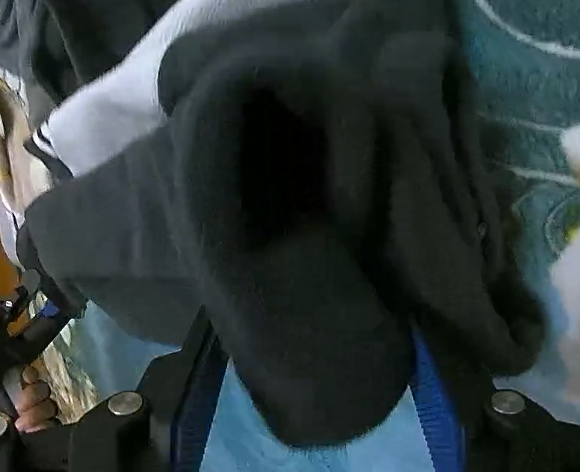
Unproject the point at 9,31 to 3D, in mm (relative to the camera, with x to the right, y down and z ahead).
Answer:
(-311, -214, 396)

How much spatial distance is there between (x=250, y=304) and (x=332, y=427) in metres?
0.038

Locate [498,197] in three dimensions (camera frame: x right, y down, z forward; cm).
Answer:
(8.0, -1.4, 16.2)

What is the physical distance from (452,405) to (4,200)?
63.4 centimetres

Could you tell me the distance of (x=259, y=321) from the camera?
103 millimetres

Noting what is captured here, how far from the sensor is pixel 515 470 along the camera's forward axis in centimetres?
6.1

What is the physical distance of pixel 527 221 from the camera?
0.506 feet

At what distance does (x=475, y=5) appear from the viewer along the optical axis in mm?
156

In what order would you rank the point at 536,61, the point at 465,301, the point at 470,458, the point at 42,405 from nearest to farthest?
the point at 470,458 < the point at 465,301 < the point at 536,61 < the point at 42,405

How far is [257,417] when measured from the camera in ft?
1.001

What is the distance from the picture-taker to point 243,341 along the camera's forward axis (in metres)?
0.103

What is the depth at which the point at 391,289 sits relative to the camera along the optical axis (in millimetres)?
119

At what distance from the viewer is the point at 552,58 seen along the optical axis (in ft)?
0.449

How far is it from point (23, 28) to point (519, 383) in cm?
46.1

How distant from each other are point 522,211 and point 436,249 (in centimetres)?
6.3

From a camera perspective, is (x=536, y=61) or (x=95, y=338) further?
(x=95, y=338)

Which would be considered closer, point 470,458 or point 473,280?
point 470,458

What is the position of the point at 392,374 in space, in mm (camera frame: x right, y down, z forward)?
(25, 35, 109)

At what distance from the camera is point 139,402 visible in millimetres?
80

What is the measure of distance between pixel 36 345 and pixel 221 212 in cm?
40.1

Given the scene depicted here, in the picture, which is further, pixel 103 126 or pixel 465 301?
pixel 103 126

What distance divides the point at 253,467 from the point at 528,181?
0.286m

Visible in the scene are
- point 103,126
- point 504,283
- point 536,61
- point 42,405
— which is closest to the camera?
point 536,61
